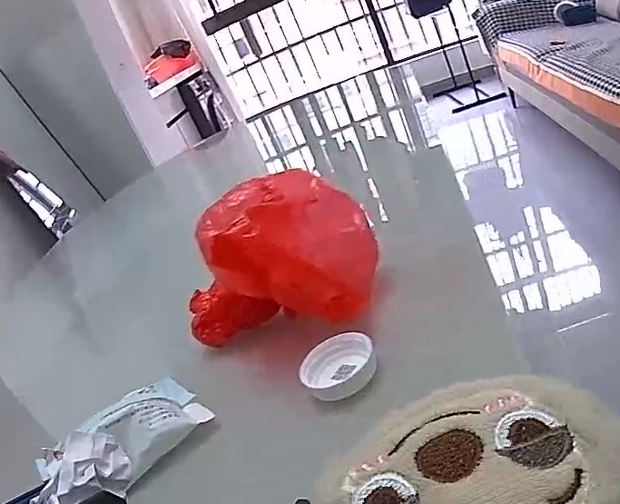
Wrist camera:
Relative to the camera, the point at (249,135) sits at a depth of 1039 mm.
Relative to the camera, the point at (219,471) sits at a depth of 273 mm.
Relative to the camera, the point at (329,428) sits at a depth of 261 mm.
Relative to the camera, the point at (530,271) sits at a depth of 1566 mm.
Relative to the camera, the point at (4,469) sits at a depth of 417 mm.
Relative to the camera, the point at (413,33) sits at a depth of 3788 mm.
